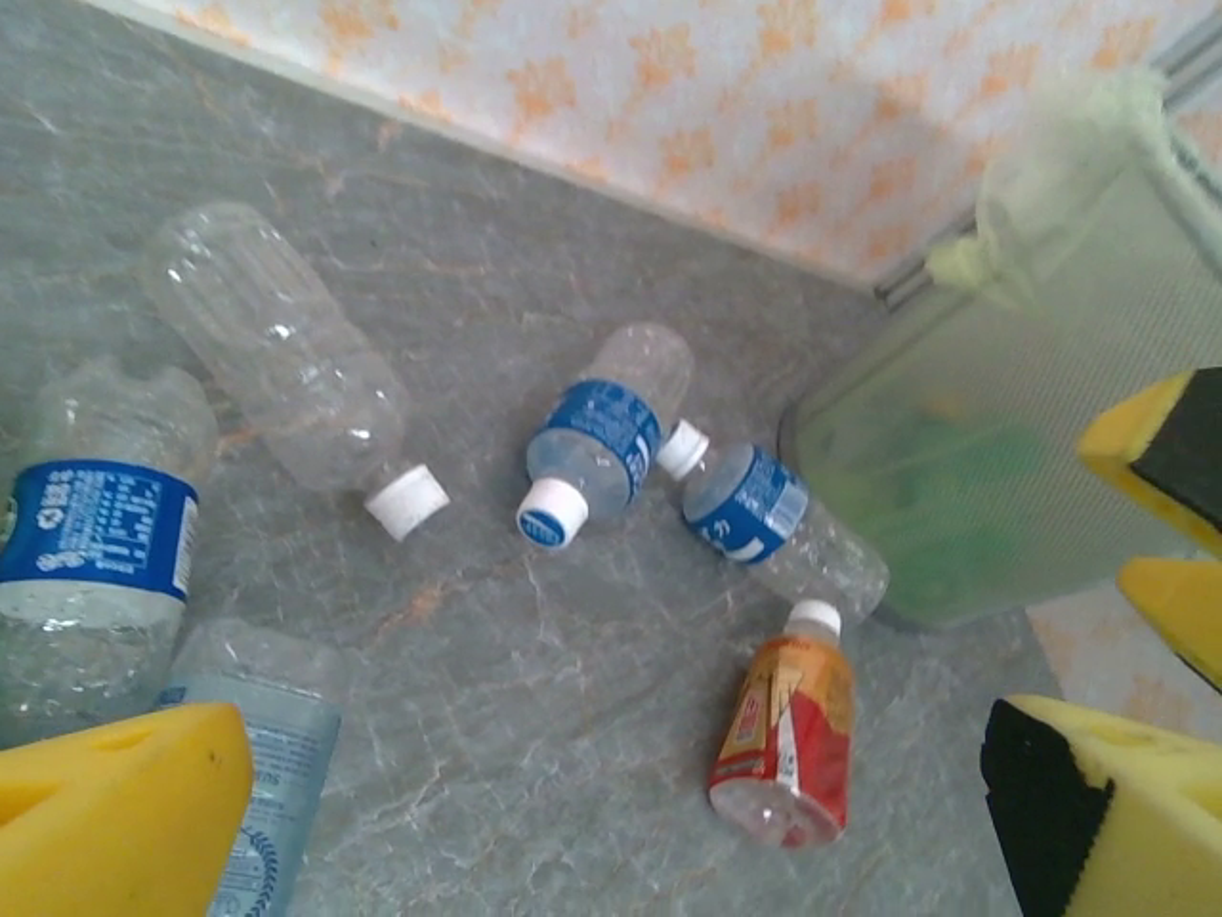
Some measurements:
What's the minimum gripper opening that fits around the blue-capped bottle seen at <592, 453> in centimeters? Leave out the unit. 5.6
